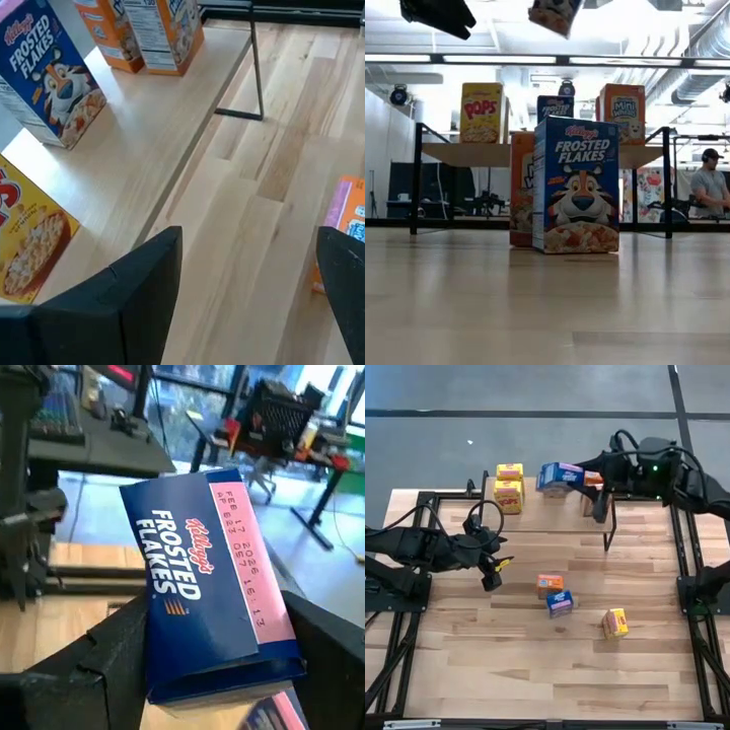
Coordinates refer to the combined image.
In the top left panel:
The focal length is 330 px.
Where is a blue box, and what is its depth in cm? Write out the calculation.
Pixel: (31, 66)
Endpoints: (0, 99), (66, 32)
Apparent size = √((66 − 0)² + (99 − 32)²) = 94 px
Real size ≈ 8.1 cm
Depth = focal length × real size / apparent size = 330 × 8.1 / 94 = 28.4 cm
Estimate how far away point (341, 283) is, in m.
0.088
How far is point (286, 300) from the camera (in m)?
0.352
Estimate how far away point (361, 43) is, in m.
0.557
